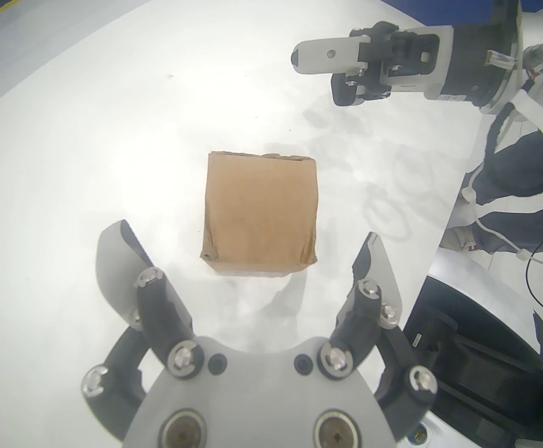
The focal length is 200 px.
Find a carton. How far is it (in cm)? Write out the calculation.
Position in the image: (258, 211)
Edge pixels: (205, 212), (316, 217)
Size in the image = √((316 - 205)² + (217 - 212)²) = 111 px
Physical size ≈ 6.8 cm
Distance = focal length · physical size / size in the image = 200 · 6.8 / 111 = 12.3 cm
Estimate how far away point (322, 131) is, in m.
0.267
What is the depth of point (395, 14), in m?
0.379
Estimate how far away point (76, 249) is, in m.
0.200
